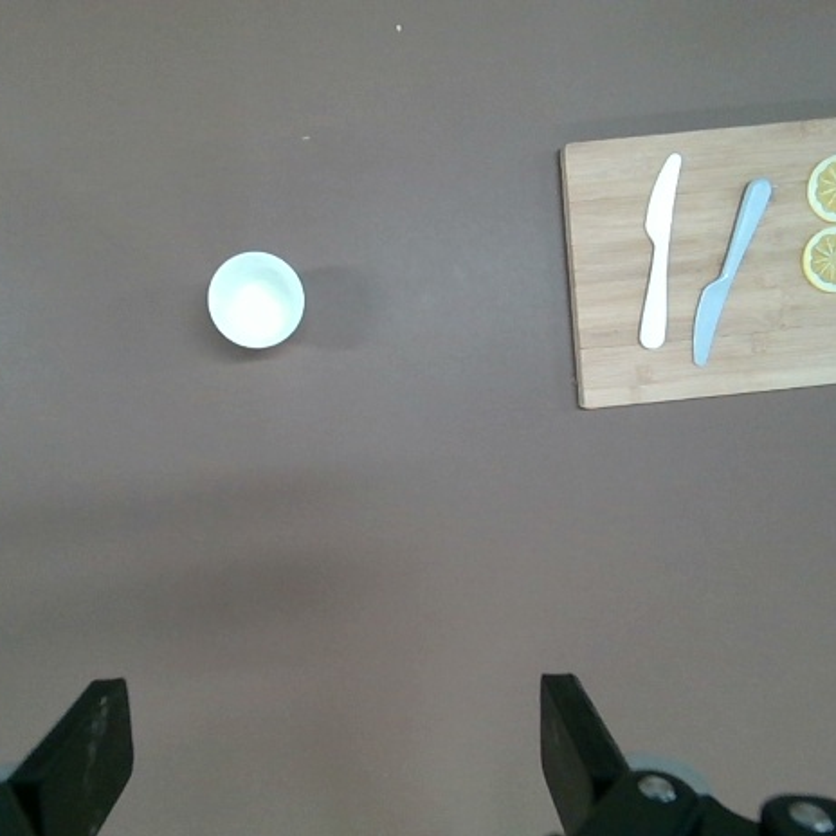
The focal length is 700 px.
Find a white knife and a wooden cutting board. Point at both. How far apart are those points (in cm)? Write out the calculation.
White knife: pixel (658, 217), depth ≈ 62.5 cm
Wooden cutting board: pixel (786, 334), depth ≈ 63.9 cm
Offset in the image plane ≈ 16.2 cm
Depth offset = 63.9 - 62.5 = 1.4 cm
Distance = √(offset in the image plane² + depth offset²) = √(16.2² + 1.4²) = 16.3 cm
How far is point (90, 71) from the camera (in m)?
0.616
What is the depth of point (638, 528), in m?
0.666
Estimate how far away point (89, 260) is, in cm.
63.2
